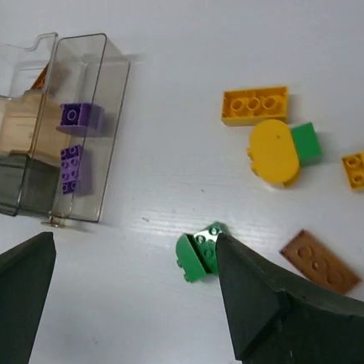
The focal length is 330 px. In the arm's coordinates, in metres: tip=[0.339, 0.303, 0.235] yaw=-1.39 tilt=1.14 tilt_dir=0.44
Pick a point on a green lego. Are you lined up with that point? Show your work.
Green lego: at (199, 253)
Going straight down, the gripper lands at: (246, 256)
Gap right in the picture ≈ -0.039 m
Gap up in the picture ≈ 0.002 m
Picture right, in the arm's axes = (cos(yaw), sin(yaw)) = (cos(-1.39), sin(-1.39)) = (0.180, -0.984)
Picture up, in the arm's axes = (-sin(yaw), cos(yaw)) = (0.984, 0.180)
Move = gap right × picture right + gap up × picture up = -0.039 × (0.180, -0.984) + 0.002 × (0.984, 0.180) = (-0.005, 0.039) m
Target = tip + move = (0.339, 0.303) + (-0.005, 0.039) = (0.334, 0.342) m
Length of the move = √((-0.005)² + 0.039²) = 0.039 m
Lined up (within 0.02 m)? 0.039 ≥ 0.02, so no
